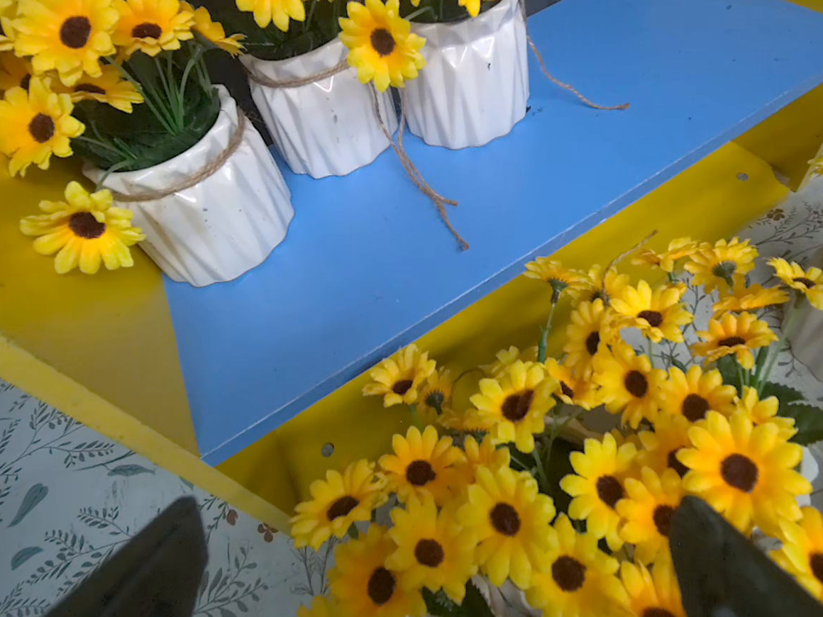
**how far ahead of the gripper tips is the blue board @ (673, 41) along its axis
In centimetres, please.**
33.0 cm

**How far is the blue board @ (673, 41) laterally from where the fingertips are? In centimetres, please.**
18.3 cm to the right

